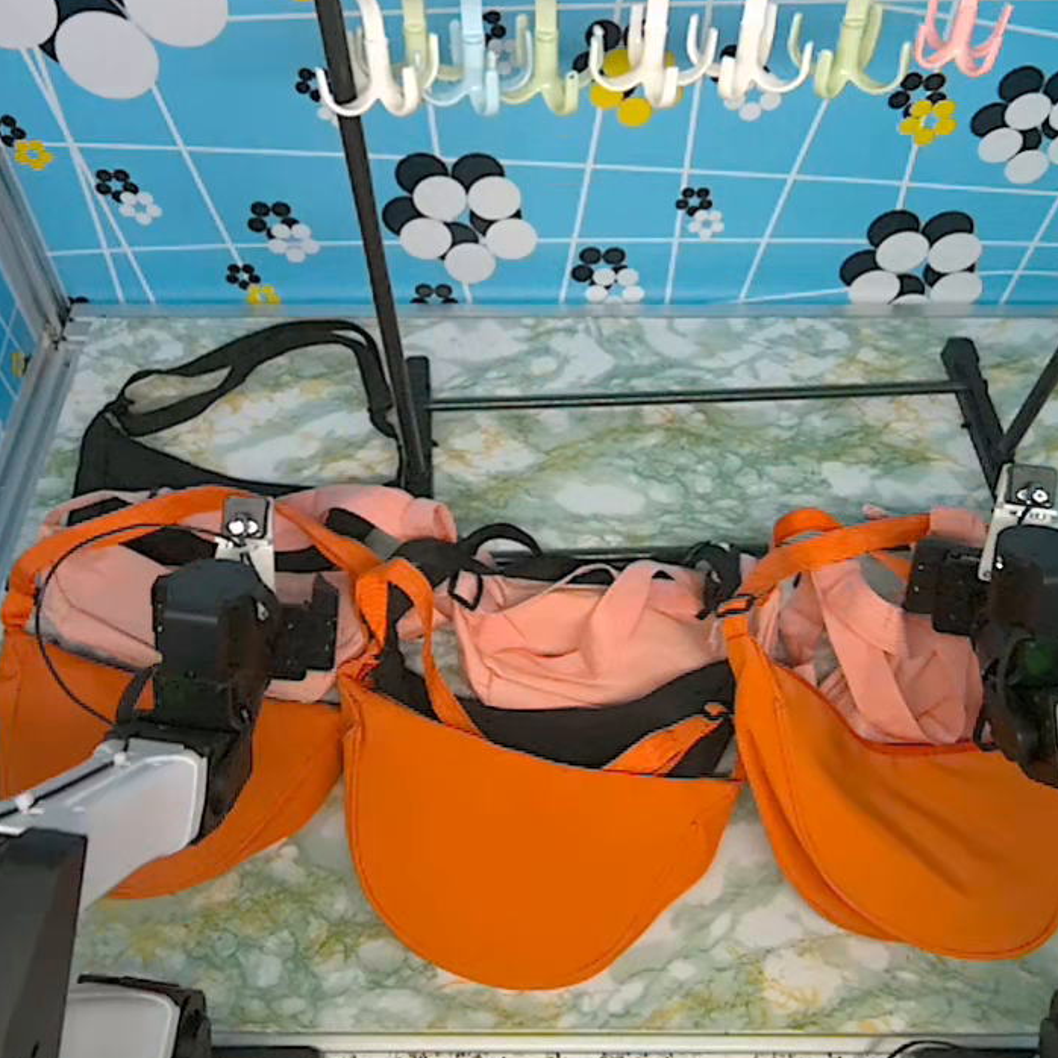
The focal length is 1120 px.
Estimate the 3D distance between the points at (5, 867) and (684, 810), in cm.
52.1
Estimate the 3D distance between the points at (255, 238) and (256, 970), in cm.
71.5
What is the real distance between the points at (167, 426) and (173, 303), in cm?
20.1
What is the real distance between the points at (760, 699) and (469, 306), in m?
0.61
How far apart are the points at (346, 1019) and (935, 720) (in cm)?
50.8
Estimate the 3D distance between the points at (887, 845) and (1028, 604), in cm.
20.0
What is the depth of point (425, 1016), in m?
0.80
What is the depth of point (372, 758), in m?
0.85
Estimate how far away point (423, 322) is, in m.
1.23
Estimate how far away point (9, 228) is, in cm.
116.0
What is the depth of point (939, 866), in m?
0.78
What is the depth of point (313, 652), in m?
0.87
